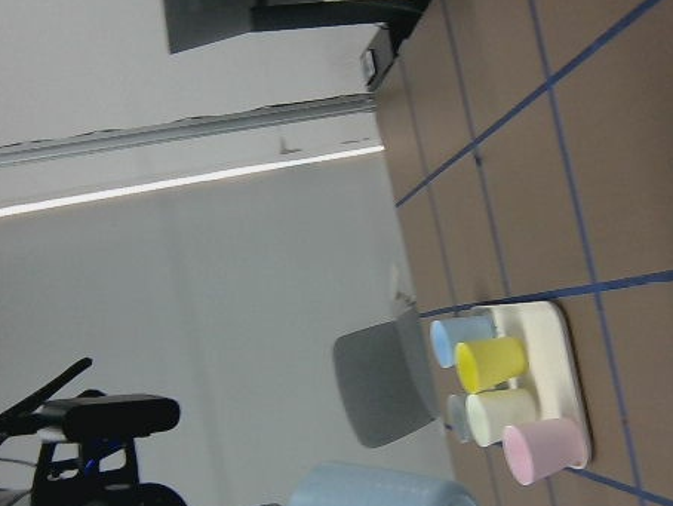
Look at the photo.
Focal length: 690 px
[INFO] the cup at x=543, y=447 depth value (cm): 85
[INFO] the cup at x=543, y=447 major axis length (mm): 104
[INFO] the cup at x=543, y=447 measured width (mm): 64
